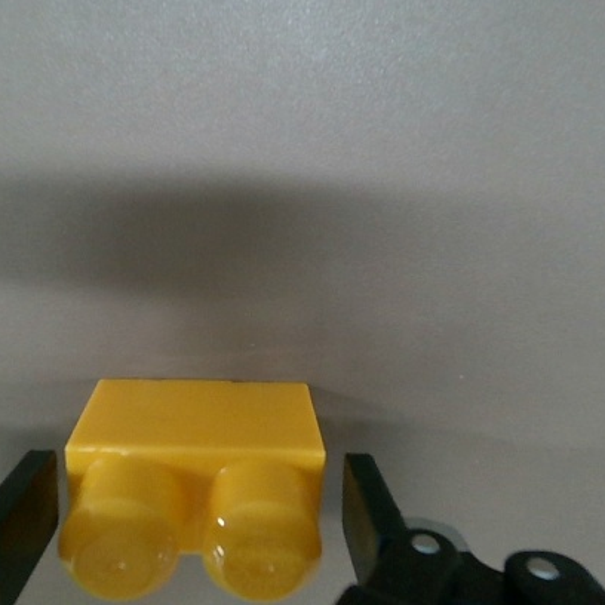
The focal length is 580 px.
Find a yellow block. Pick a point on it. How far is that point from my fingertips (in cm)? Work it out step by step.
Where the fingertips would meet: at (201, 472), depth ≈ 16.4 cm
Yellow block: at (205, 467), depth ≈ 13.6 cm
Ahead = object depth − fingertip depth = 13.6 − 16.4 = -2.8 cm
Right of the fingertips ≈ 0.3 cm
Down from the fingertips ≈ -1.2 cm
Total distance = √(ahead² + right² + down²) = √((-2.8)² + 0.3² + (-1.2)²) = 3.1 cm
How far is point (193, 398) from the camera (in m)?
0.159
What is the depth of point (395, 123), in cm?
15.5
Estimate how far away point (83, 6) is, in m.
0.146
